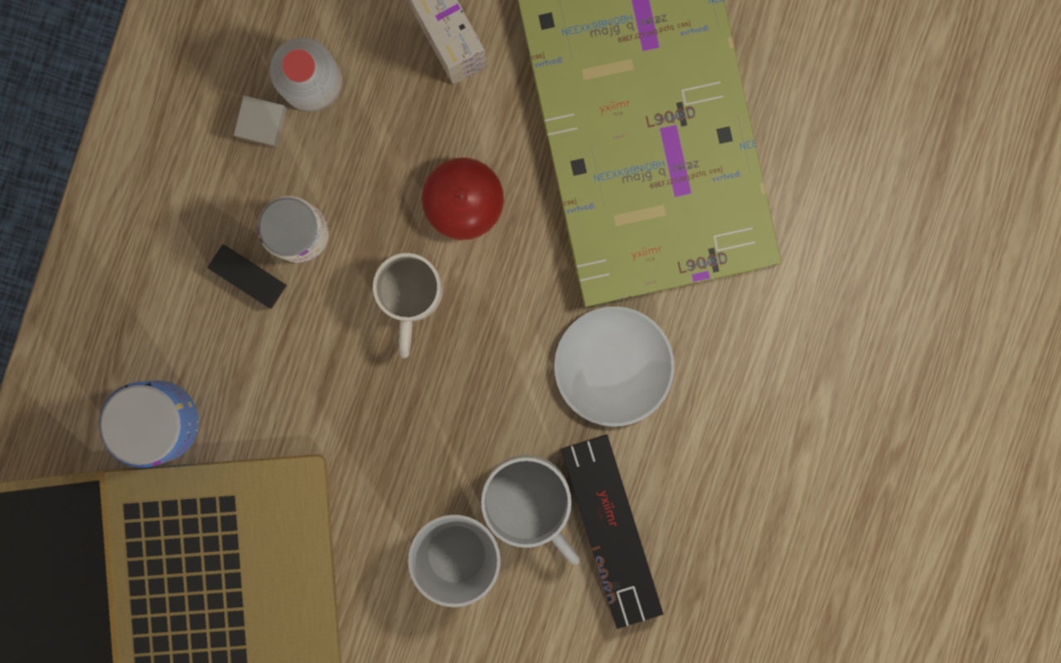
Checking: how far is the cup at 454,560 from the bottle at 306,75? I need it in feet. Answer in a sentence.
Answer:
The distance from the cup at 454,560 to the bottle at 306,75 is 1.7 feet.
Can you tell how far the cup at 454,560 is from the camera? I need it in feet. Answer in a sentence.
Answer:
In this image, the depth of the cup at 454,560 is roughly 9.8 feet.
From the camera, how far is the bottle at 306,75? I need it in feet. Answer in a sentence.
Answer:
The range from the camera to the bottle at 306,75 is 9.3 feet.
Measure the straight-line distance from the box at 612,531 to the jar at 148,423. I need it in feet. Answer in a sentence.
Answer:
A straight line from the box at 612,531 to the jar at 148,423 would be 1.5 feet long.
Depth of the jar at 148,423 from the viewer? I need it in feet. Answer in a sentence.
Answer:
As far as I can tell, the jar at 148,423 is 9.3 feet from the camera.
Estimate the distance between the camera and the spot at 922,626. I need it in feet. Answer in a sentence.
Answer:
The z-distance from the camera to the spot at 922,626 is 9.8 feet.
Need depth of the spot at 840,181 from the camera. I need it in feet. Answer in a sentence.
Answer:
From the lens, the spot at 840,181 is about 9.8 feet away.
